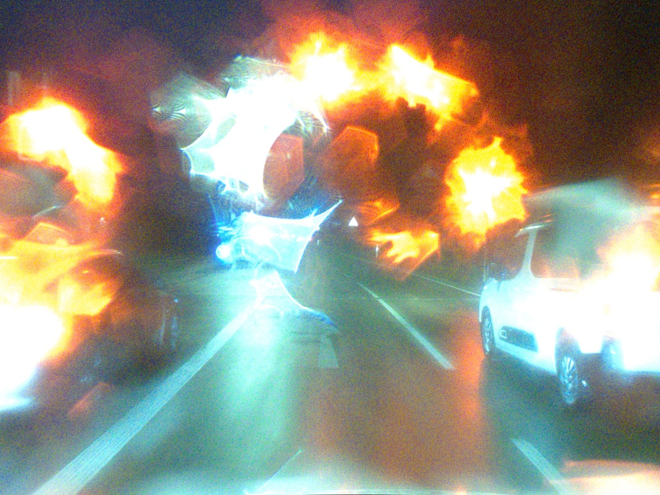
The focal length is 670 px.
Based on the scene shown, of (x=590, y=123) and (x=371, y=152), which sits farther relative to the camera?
(x=371, y=152)

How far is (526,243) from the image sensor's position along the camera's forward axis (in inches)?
286

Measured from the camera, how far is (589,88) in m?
20.3

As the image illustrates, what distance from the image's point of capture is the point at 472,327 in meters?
11.5

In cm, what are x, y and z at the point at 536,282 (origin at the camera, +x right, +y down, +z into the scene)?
(222, 36, 709)

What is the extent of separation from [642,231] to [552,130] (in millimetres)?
22613

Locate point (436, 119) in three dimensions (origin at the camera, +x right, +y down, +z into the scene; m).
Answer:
(5.39, -6.14, 33.40)

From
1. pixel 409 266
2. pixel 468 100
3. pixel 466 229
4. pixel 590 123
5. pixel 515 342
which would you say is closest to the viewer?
pixel 515 342

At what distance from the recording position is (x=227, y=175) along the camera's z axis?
33108mm

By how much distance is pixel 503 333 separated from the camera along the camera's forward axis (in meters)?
8.25

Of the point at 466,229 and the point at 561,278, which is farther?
the point at 466,229

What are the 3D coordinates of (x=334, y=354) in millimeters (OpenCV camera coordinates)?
(57, 1366, 8924)

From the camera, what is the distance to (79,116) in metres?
12.2

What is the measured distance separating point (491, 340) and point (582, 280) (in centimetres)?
282

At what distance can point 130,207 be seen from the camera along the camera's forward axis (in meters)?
12.6

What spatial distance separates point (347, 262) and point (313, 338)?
1942 inches

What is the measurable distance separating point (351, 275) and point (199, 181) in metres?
29.0

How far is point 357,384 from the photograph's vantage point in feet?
23.9

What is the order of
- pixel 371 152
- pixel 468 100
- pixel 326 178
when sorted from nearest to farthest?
pixel 468 100 → pixel 326 178 → pixel 371 152

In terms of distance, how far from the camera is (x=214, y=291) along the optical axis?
33.1m

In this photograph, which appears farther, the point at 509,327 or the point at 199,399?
the point at 509,327

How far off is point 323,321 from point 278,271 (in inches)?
1149

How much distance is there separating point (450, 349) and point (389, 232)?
50.6m
